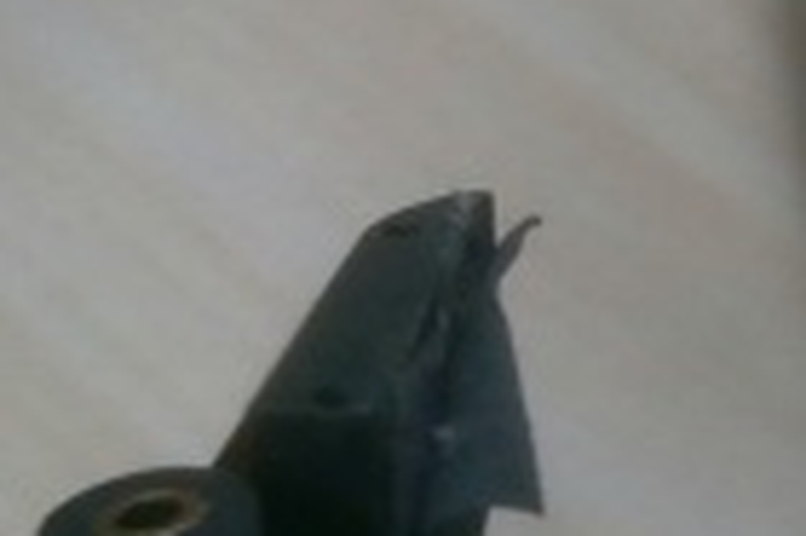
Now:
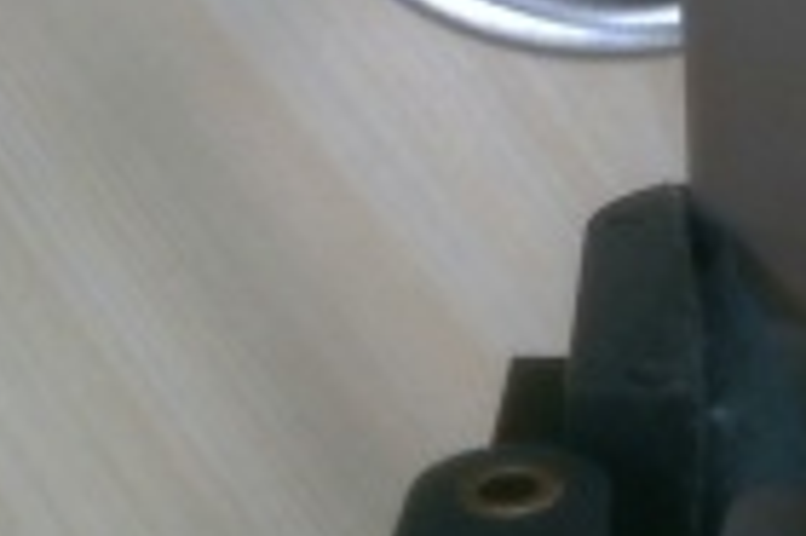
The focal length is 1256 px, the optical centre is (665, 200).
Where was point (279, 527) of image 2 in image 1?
hidden
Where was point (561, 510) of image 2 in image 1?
on the gripper
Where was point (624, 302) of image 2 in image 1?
on the gripper
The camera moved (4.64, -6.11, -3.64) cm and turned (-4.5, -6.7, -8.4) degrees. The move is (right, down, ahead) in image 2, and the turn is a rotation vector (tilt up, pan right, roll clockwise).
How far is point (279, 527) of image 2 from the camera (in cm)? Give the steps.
Same point in image 1: hidden, so can't triangulate
Depth ≈ 21.9 cm
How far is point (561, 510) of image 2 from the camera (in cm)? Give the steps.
Same point in image 1: it moves with the camera, so can't triangulate
Depth ≈ 6.8 cm
